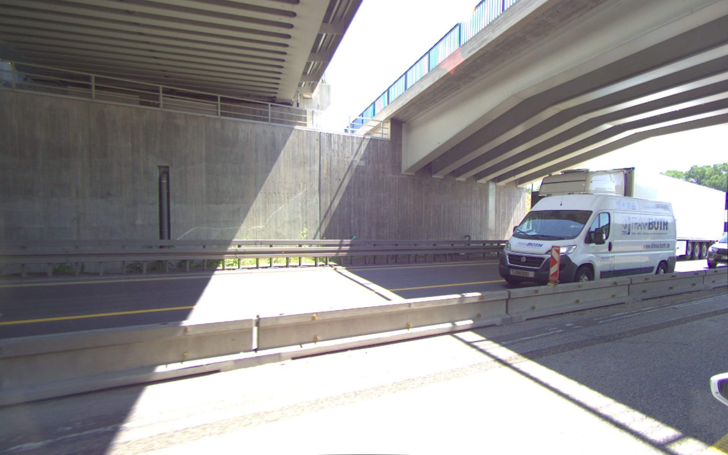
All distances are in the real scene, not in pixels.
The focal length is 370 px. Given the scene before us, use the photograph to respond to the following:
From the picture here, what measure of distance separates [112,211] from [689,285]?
18.6 m

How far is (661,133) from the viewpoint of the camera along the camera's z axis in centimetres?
1724

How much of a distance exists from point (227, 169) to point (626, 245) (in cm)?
1458

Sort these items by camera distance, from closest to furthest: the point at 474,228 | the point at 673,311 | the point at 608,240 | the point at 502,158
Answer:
the point at 673,311 → the point at 608,240 → the point at 502,158 → the point at 474,228

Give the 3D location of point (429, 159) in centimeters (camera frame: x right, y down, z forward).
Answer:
(370, -399, 2203)

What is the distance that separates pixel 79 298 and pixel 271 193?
35.7 ft

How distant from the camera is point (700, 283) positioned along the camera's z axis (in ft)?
33.3

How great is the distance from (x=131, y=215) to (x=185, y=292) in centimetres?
876

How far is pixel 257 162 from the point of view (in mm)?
16760

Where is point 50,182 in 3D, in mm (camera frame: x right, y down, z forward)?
(-11067, -1607, 13047)

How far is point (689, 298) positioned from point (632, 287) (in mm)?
1218

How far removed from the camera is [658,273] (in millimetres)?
8955

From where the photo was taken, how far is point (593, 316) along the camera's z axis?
6.50 m

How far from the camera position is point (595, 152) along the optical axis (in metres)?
20.2

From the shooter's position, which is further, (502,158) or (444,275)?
(502,158)

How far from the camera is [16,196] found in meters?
12.6

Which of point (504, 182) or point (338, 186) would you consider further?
point (504, 182)

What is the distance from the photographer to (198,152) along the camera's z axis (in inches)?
608

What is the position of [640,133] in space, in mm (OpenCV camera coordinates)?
(12746, -4339, 17387)

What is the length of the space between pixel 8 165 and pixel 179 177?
5.15 metres

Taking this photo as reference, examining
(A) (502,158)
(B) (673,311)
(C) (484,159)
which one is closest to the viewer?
(B) (673,311)

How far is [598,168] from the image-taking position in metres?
15.5
